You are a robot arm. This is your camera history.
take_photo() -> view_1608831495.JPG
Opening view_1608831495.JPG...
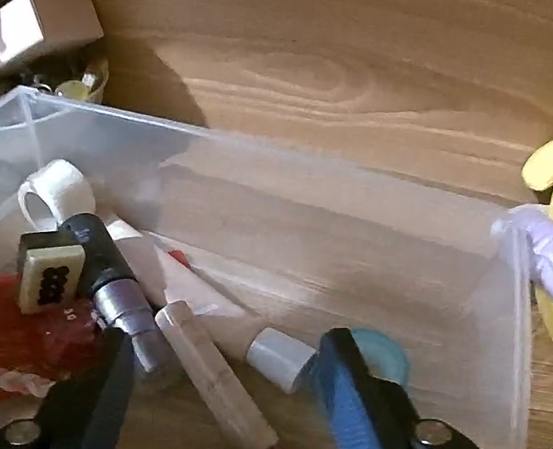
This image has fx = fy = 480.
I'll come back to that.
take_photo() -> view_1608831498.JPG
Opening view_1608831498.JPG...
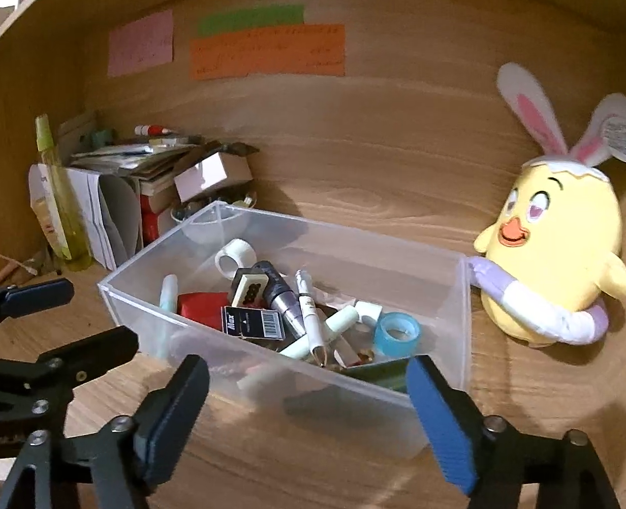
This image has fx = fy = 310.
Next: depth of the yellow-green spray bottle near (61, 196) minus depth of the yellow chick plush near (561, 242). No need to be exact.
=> Around 110 millimetres.
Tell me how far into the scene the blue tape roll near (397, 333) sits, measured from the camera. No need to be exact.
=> Around 258 millimetres.
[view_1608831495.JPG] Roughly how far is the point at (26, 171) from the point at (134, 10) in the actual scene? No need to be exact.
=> Around 132 millimetres.
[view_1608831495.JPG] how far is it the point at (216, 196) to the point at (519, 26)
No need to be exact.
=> Around 198 millimetres.
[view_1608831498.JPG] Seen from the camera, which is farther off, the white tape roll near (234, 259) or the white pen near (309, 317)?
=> The white tape roll.
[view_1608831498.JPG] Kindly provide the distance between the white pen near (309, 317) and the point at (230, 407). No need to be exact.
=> Around 95 millimetres.
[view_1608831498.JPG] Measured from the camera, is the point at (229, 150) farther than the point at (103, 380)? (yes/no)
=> Yes.
